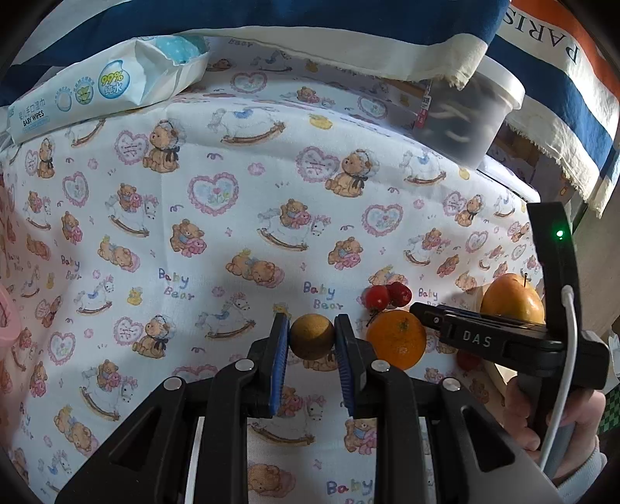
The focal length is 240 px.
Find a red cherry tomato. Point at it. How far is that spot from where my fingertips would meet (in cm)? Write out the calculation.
Where the fingertips would meet: at (308, 320), depth ≈ 13.1 cm
Red cherry tomato: at (375, 296), depth ≈ 20.8 cm
Forward = object depth − fingertip depth = 20.8 − 13.1 = 7.7 cm
Right of the fingertips ≈ 6.1 cm
Down from the fingertips ≈ 0.0 cm
Straight-line distance = √(forward² + right² + down²) = √(7.7² + 6.1² + 0.0²) = 9.8 cm
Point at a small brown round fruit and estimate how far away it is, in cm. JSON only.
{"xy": [313, 335], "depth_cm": 10.9}
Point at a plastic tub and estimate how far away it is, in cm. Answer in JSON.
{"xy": [457, 123], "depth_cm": 15.1}
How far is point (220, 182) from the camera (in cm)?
14.9
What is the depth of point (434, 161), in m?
0.158
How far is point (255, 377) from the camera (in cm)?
7.5
